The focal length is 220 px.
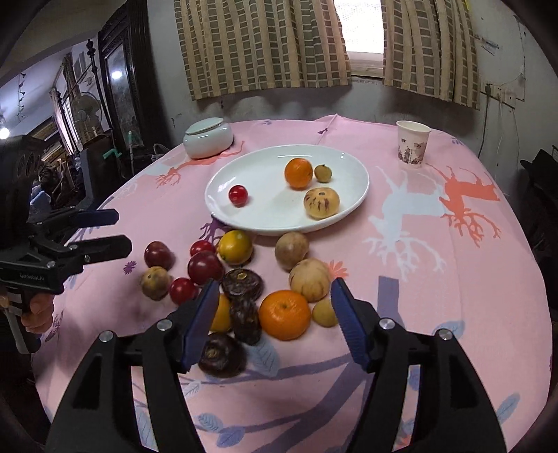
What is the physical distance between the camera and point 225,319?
0.177 metres

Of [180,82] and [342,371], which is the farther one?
[180,82]

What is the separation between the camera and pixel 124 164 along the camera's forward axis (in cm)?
143.7

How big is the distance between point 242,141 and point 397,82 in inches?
28.10

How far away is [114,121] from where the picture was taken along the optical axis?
4.081 ft

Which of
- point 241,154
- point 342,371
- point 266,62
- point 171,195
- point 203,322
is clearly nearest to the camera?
point 203,322

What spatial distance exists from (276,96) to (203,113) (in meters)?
0.535

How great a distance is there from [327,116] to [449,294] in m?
0.598

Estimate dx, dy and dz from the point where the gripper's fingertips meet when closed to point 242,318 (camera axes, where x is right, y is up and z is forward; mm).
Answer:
(-28, -37, 32)

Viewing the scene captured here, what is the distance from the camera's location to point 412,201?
0.278m

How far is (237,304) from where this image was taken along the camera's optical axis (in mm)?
170

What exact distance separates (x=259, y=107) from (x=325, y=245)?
108.8cm

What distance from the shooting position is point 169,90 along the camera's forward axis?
1151 millimetres

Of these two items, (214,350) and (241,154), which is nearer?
(214,350)

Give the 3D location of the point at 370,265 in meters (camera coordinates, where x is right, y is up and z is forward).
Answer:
(0.104, -0.042, 0.218)

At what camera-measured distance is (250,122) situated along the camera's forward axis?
676mm

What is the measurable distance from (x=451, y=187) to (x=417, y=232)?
0.505 ft

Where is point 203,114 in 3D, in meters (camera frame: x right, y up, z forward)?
(-0.485, 0.751, 1.219)

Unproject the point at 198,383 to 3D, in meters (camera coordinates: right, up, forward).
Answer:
(-0.071, -0.142, 0.148)

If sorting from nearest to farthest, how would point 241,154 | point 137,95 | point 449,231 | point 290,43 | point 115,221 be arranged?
point 115,221, point 449,231, point 241,154, point 290,43, point 137,95

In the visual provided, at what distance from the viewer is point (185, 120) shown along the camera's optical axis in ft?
4.249

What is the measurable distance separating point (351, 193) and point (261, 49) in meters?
0.903

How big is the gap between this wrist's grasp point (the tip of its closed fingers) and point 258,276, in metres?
0.092

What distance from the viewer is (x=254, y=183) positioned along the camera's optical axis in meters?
0.371

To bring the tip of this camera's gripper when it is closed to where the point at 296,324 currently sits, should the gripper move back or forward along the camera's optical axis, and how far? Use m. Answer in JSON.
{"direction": "forward", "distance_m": 0.033}

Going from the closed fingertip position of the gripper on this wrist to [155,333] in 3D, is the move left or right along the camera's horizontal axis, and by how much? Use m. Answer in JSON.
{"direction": "left", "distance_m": 0.047}
